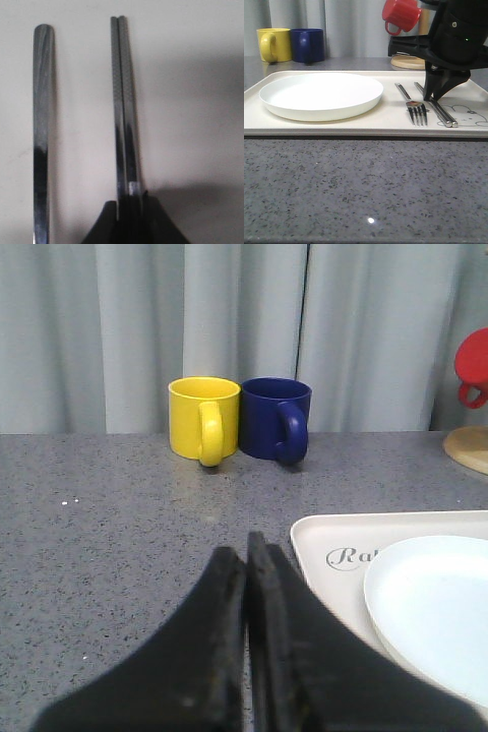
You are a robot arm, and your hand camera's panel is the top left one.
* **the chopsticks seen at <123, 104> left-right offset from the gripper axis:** Left: 0.4 cm
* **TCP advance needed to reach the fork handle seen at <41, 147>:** 2.9 cm
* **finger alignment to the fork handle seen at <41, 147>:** Left: 4.2 cm, up: 1.9 cm
